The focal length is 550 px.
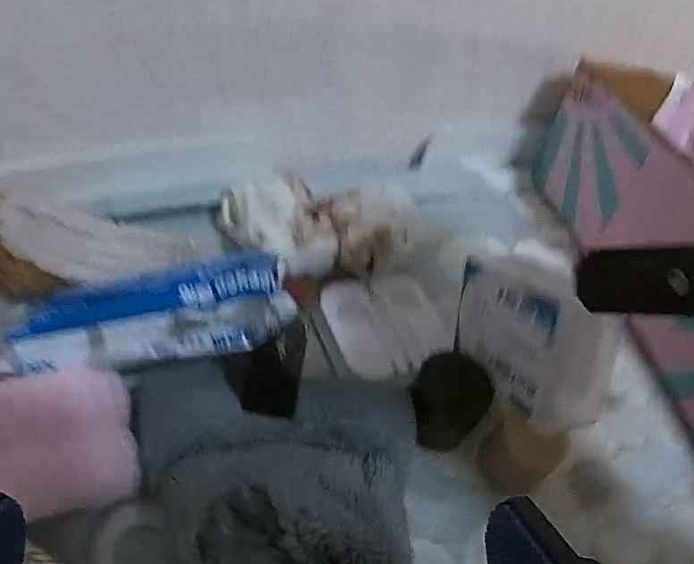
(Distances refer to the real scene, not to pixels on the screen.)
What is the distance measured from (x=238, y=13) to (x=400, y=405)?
0.207 m

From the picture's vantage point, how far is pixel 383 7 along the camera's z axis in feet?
0.882

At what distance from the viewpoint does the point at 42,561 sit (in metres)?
0.173

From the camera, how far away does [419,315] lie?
296mm

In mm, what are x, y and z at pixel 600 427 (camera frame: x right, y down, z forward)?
(144, 74, 276)

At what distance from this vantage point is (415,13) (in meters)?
0.274

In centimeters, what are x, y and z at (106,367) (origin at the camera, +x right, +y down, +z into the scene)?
(-10.1, 3.5, 21.5)

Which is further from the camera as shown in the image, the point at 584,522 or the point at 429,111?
the point at 429,111

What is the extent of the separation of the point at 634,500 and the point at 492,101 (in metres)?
0.245

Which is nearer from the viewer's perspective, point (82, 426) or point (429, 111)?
point (82, 426)

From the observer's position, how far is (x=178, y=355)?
0.708 ft

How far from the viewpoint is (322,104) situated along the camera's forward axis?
0.303 m

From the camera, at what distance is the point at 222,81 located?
280 millimetres

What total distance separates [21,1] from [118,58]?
0.062m

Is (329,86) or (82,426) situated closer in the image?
(82,426)

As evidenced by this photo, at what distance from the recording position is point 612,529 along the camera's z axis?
0.233m

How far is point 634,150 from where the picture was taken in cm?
30.6

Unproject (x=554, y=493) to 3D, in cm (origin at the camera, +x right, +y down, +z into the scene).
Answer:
(10.6, 9.9, 24.3)

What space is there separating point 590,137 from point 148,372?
308 millimetres

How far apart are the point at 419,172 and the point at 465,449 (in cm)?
17.8

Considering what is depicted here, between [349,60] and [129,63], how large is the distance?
0.384 feet
